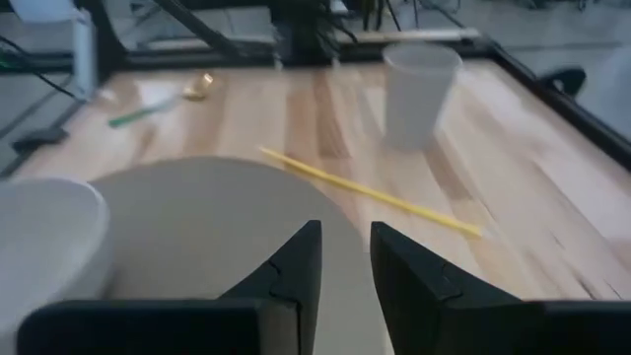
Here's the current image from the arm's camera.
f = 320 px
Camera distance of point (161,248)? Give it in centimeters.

29.3

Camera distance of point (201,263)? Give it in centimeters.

28.0

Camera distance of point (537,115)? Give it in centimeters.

45.8

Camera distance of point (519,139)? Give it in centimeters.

41.5

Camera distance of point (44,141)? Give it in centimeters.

41.7

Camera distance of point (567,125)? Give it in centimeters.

43.9

